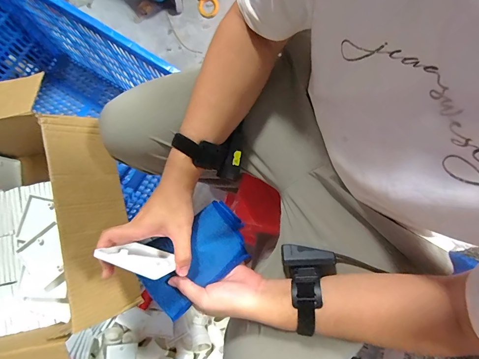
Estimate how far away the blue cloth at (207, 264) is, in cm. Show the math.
Edges: (149, 294), (238, 217)
Actual size ≈ 16.5 cm
Apparent size = √((238 - 149)² + (294 - 217)²) = 118 px
Focal length ≈ 290 px
Depth = focal length · actual size / apparent size = 290 · 16.5 / 118 = 40.6 cm
